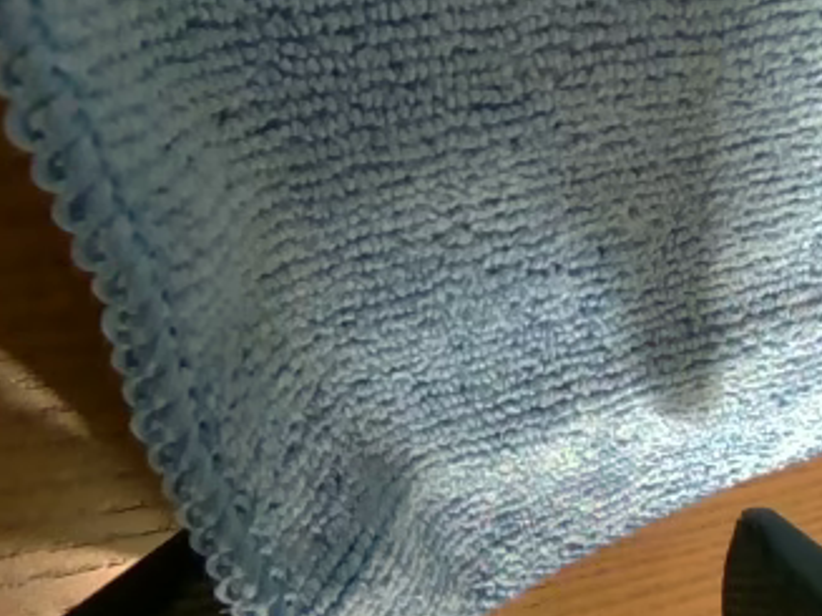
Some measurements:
With the gripper as reference, the cloth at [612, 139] sits to the right.
To be level with the cloth, the gripper must still advance 1.1 centimetres.
